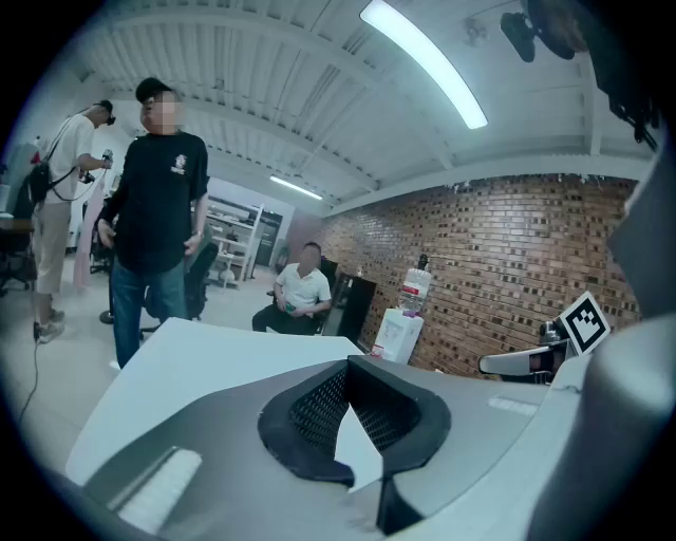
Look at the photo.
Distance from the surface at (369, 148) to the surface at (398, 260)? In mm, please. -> The distance is about 1659 mm.
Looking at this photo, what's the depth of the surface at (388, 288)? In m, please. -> Roughly 2.020 m.
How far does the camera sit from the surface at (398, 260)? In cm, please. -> Looks like 197.1 cm.
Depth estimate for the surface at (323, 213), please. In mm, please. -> I'd estimate 4289 mm.
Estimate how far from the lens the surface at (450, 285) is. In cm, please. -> About 135.6 cm from the camera.
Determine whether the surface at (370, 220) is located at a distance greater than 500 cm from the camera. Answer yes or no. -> no
